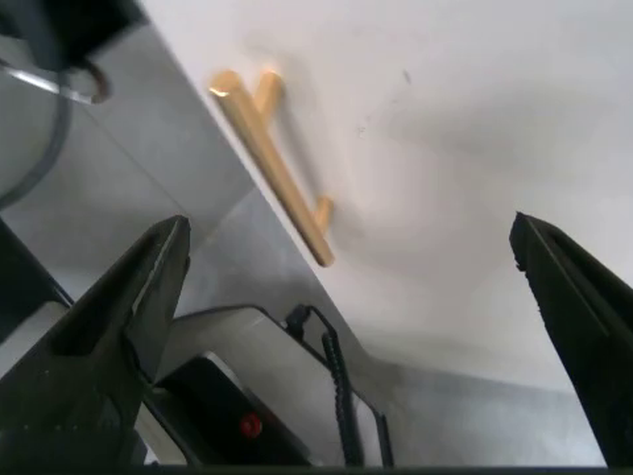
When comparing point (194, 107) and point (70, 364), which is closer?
point (70, 364)

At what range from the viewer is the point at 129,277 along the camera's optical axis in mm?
96

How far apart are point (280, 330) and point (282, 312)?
14.3 cm

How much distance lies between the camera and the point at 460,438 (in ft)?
2.179

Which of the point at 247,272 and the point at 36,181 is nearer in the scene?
the point at 36,181

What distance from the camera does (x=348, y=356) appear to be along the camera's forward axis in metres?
0.767

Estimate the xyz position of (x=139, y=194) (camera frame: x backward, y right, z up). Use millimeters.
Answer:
(-810, -332, 80)

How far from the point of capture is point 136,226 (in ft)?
2.784

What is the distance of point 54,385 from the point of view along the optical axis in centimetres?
7.0

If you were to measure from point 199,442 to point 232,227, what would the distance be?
500 millimetres

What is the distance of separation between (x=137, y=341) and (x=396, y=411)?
69.7 centimetres

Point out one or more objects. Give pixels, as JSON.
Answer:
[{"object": "handle", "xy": [277, 166]}]

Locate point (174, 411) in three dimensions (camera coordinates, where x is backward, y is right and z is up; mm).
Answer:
(-590, -194, -238)

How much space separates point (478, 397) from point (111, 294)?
27.83 inches

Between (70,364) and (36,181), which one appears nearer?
(70,364)

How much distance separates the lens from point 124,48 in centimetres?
64.7

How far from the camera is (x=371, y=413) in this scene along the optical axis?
2.341 feet

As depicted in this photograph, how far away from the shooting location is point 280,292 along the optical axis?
2.867 feet
